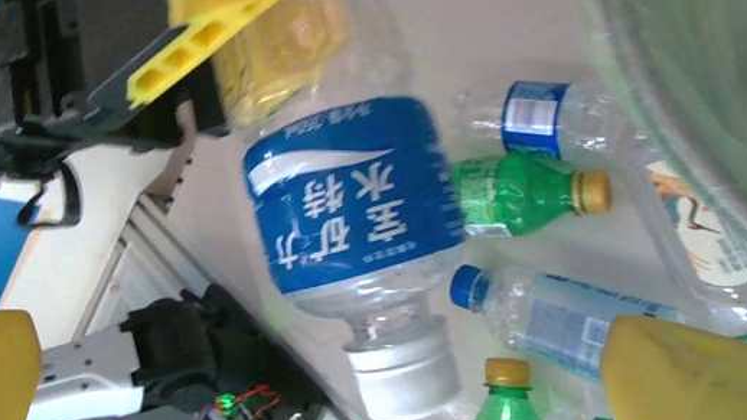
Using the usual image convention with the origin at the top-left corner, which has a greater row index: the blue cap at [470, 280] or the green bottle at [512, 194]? The blue cap.
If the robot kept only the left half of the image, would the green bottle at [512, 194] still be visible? No.
